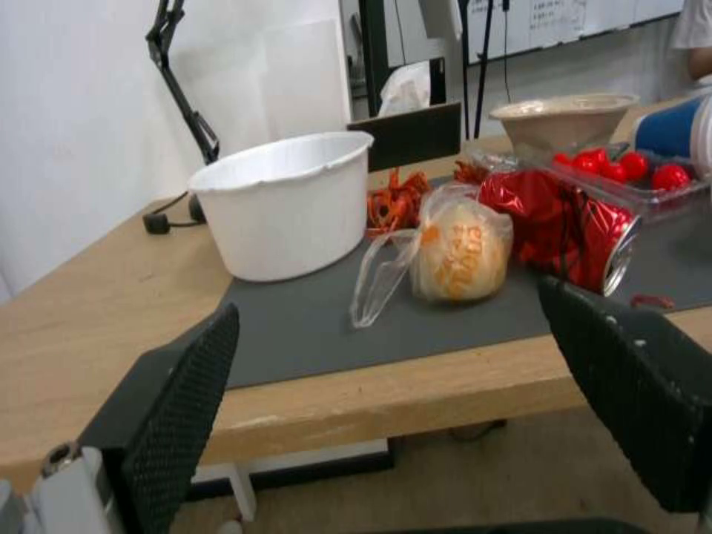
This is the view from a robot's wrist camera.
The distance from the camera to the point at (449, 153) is 72.3 cm.
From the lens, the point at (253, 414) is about 24.0 cm away.
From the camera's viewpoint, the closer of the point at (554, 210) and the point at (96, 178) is the point at (554, 210).
